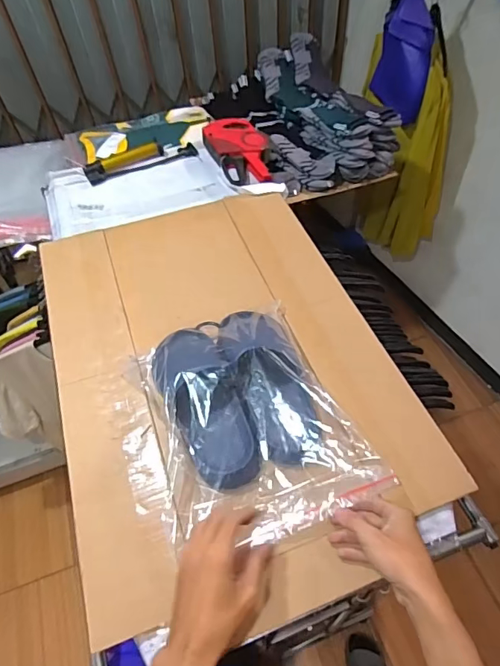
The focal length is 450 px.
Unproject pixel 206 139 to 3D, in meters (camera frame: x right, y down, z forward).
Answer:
(-0.096, -0.444, 1.087)

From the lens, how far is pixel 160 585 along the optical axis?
0.53 meters

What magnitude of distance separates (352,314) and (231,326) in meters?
0.21

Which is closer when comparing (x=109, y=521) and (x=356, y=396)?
(x=109, y=521)

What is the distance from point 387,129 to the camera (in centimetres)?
120.9

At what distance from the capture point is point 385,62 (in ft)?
4.96

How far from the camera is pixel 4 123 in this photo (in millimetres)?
1969

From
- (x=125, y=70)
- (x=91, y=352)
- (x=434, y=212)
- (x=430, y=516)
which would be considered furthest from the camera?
(x=125, y=70)

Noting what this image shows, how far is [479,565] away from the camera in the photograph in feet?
4.41

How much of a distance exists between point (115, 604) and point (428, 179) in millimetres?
1512

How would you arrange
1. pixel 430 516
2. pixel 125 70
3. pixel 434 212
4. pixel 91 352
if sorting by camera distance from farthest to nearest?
pixel 125 70, pixel 434 212, pixel 91 352, pixel 430 516

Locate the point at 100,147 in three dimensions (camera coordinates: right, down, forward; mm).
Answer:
(-382, -475, 1229)

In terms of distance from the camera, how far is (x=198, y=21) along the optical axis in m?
1.94

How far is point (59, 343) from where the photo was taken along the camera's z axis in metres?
0.77

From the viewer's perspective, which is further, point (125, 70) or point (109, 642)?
point (125, 70)

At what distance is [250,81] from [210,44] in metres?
0.73

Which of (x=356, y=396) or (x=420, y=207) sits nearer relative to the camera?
(x=356, y=396)

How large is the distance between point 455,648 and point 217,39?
2.24 meters

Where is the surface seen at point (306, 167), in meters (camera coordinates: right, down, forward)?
(0.152, -0.430, 1.206)

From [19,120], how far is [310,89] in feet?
4.18

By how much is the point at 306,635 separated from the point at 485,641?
0.56 m

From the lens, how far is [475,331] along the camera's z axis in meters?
1.74

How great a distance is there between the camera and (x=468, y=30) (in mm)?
1503
